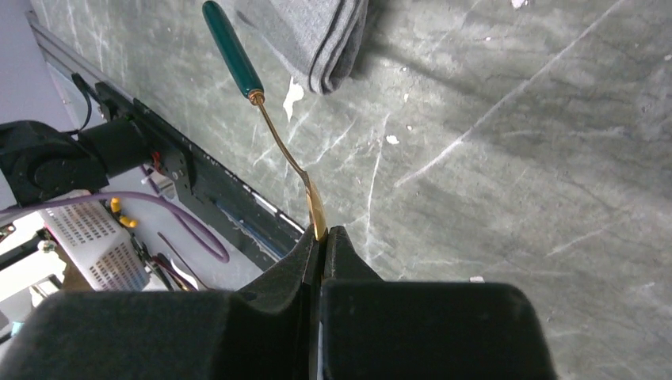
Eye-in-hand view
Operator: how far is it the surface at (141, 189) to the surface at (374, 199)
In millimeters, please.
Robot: Looks like 462 millimeters.
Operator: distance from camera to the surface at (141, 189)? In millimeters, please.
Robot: Its depth is about 550 millimeters.
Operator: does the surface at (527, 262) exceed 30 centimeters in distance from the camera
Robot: No.
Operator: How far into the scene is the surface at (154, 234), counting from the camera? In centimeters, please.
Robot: It's about 66 centimeters away.
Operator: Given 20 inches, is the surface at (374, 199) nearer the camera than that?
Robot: Yes.
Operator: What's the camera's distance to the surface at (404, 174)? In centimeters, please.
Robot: Close to 22 centimeters.
